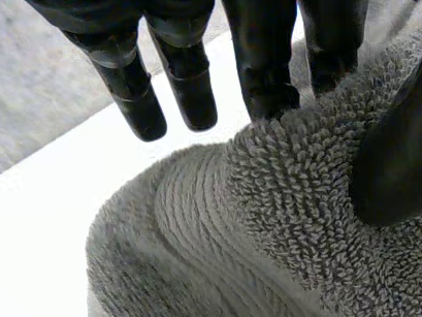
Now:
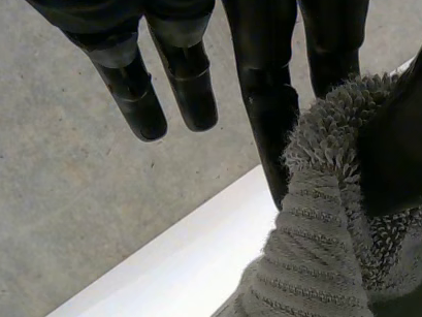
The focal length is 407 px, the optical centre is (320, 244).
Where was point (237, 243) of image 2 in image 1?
out of view
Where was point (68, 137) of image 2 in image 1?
out of view
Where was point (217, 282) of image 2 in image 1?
out of view
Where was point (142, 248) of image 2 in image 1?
out of view
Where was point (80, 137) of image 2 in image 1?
out of view
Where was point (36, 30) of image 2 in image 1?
out of view
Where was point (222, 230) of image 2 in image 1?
out of view
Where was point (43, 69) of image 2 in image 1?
out of view
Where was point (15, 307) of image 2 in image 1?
out of view
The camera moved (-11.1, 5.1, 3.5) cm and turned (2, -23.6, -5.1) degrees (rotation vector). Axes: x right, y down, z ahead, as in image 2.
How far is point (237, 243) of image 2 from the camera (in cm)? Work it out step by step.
Same point in image 1: out of view, so can't triangulate
Depth ≈ 47.2 cm
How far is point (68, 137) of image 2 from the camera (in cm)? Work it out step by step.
Same point in image 1: out of view, so can't triangulate
Depth ≈ 60.0 cm
